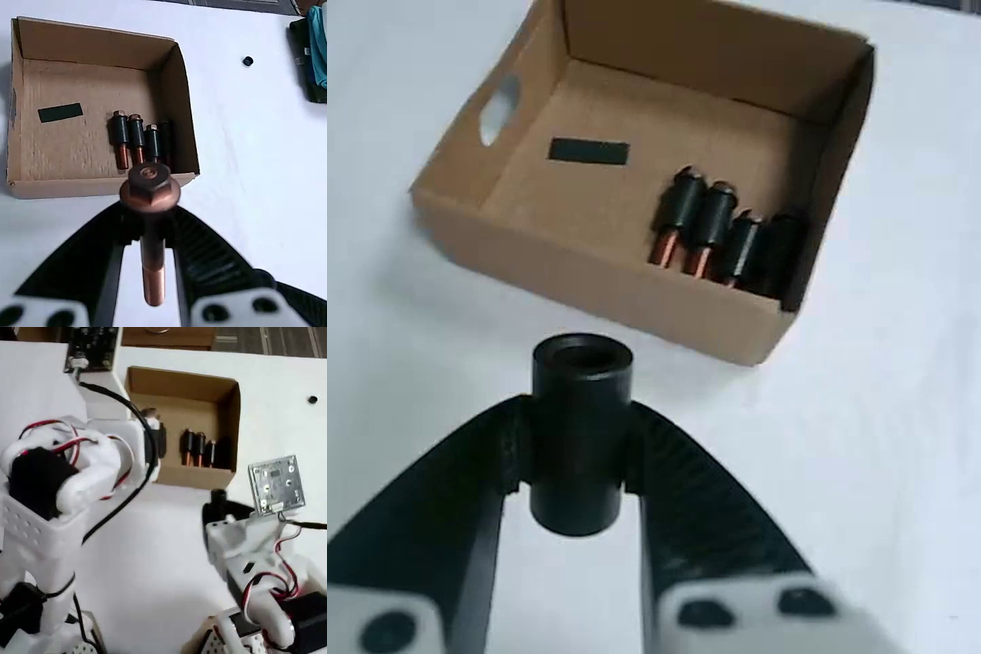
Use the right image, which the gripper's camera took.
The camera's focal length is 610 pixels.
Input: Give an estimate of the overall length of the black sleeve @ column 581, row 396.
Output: 45 millimeters.
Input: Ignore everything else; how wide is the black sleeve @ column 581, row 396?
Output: 22 millimeters.
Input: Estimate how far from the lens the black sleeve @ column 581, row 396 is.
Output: 124 millimeters.
